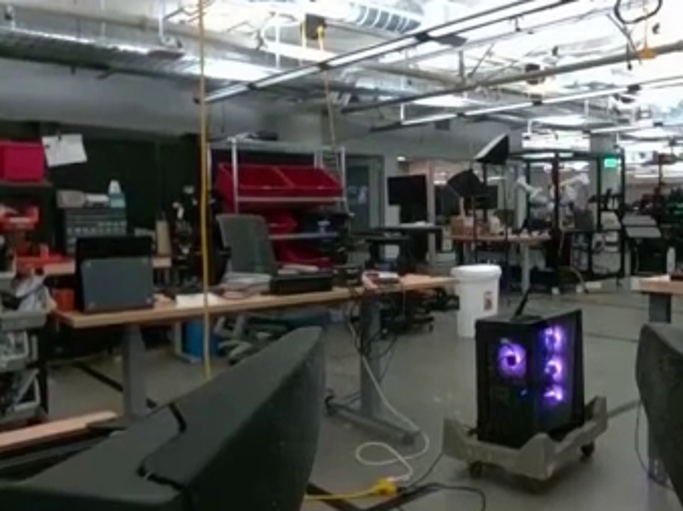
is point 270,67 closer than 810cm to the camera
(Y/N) Y
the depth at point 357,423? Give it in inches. 113.6in
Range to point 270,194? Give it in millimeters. 4016mm
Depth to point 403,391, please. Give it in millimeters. 3294mm
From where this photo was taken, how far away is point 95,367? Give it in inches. 154.3in
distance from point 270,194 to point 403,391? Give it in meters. 1.477m
